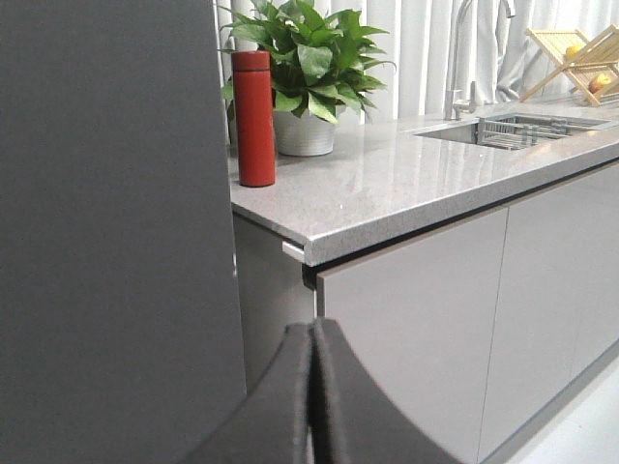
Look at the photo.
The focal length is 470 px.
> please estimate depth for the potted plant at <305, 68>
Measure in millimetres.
Approximately 936 mm.
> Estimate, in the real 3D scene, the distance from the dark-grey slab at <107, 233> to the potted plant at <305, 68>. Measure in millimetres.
Straight line: 662 mm.
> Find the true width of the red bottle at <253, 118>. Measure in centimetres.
About 6.3 cm across.
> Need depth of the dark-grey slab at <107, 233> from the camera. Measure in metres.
Its depth is about 0.369 m.
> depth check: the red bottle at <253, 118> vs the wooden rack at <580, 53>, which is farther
The wooden rack lies farther out.
